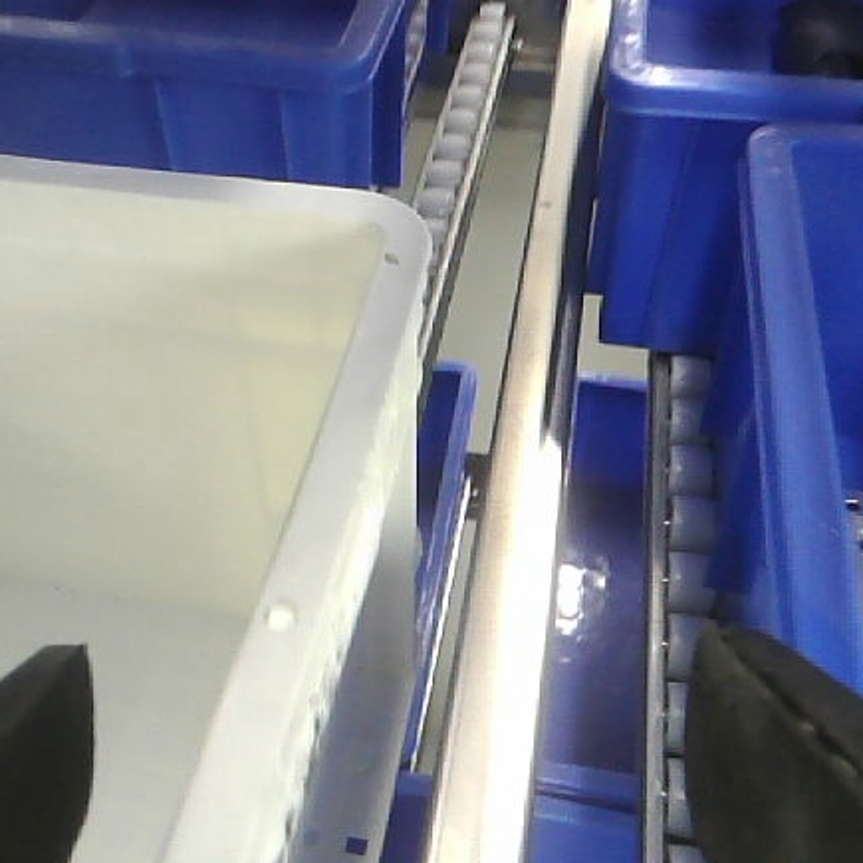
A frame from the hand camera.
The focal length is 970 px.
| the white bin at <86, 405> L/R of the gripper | Left |
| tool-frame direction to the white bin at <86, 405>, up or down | Down |
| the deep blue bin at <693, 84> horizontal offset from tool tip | Right 140 millimetres |
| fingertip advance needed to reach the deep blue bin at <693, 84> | 383 millimetres |
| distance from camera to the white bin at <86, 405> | 359 millimetres |
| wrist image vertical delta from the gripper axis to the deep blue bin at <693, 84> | Up 63 millimetres |
